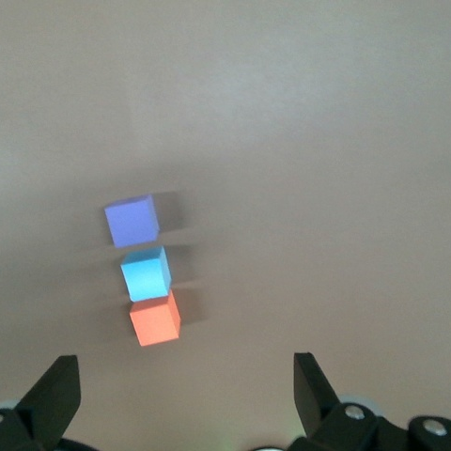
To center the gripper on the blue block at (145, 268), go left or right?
Left.
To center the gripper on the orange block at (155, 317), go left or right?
Left.
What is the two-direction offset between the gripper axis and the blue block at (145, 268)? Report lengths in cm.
8.4cm to the left / 4.6cm down.
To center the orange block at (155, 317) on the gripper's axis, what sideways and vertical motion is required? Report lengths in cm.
7.2cm to the left / 12.6cm down.
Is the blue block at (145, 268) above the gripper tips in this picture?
Yes.
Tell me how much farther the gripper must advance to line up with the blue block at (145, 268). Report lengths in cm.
37.9cm.
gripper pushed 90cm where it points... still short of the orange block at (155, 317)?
No.
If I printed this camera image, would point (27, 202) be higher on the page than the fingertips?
Yes.
